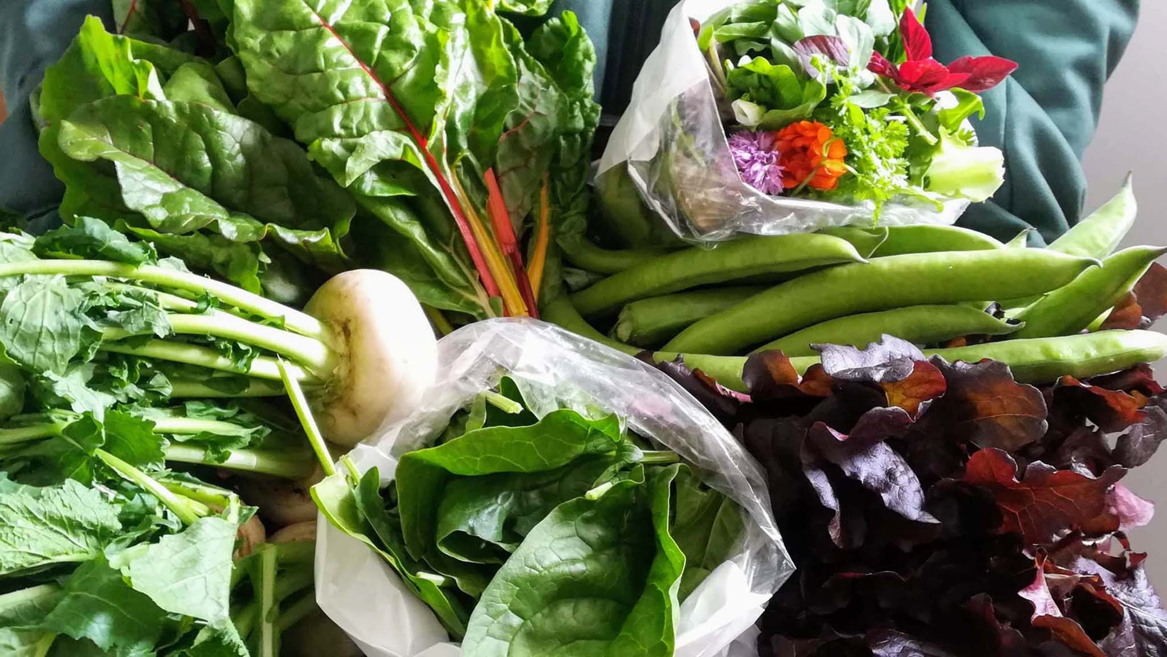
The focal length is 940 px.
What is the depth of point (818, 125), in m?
0.39
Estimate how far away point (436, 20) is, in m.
0.40
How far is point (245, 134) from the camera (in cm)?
37.9
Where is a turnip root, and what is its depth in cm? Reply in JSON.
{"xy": [370, 353], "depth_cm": 36.9}
